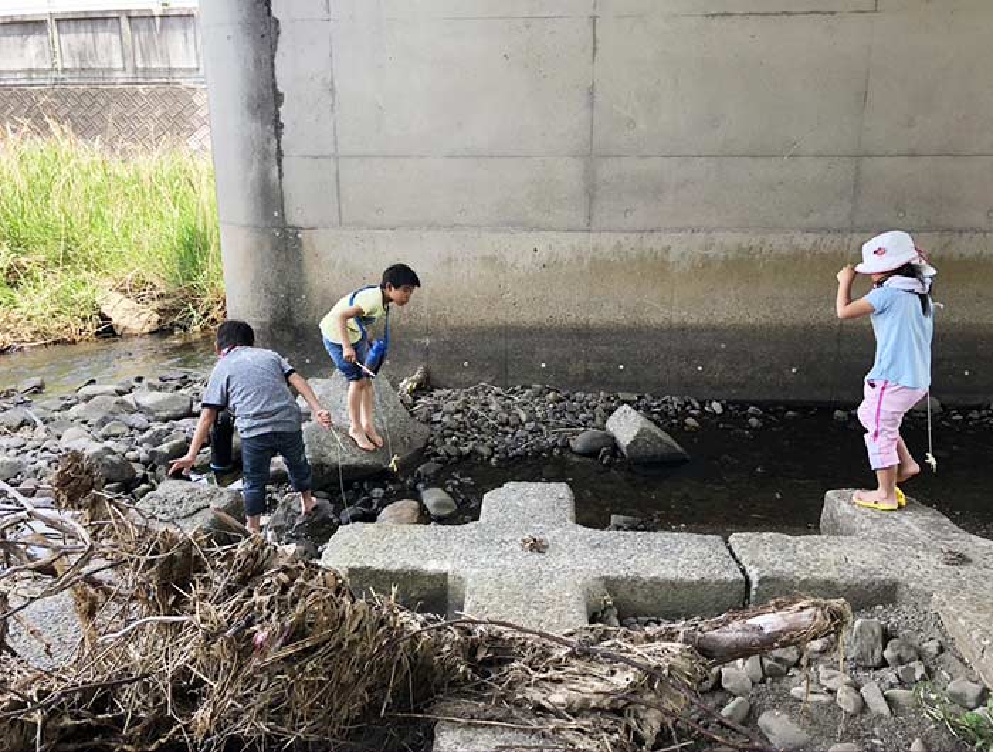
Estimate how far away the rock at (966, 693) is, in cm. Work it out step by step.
Edges: (946, 687), (986, 700)
Actual size ≈ 14.4 cm
Size in the image = √((986 − 946)² + (700 − 687)²) = 42 px
Focal length ≈ 820 px
Distance = focal length × actual size / size in the image = 820 × 14.4 / 42 = 281.1 cm
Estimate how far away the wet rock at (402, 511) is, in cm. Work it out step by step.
Edges: (376, 518), (423, 518)
Actual size ≈ 27.7 cm
Size in the image = 423 − 376 = 47 px
Distance = focal length × actual size / size in the image = 820 × 27.7 / 47 = 483.3 cm
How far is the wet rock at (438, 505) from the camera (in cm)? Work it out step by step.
Edges: (422, 503), (456, 503)
Actual size ≈ 21.1 cm
Size in the image = 456 − 422 = 34 px
Distance = focal length × actual size / size in the image = 820 × 21.1 / 34 = 508.9 cm
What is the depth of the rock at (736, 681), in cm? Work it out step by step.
Edges: (720, 681), (751, 681)
Actual size ≈ 11.3 cm
Size in the image = 751 − 720 = 31 px
Distance = focal length × actual size / size in the image = 820 × 11.3 / 31 = 298.9 cm
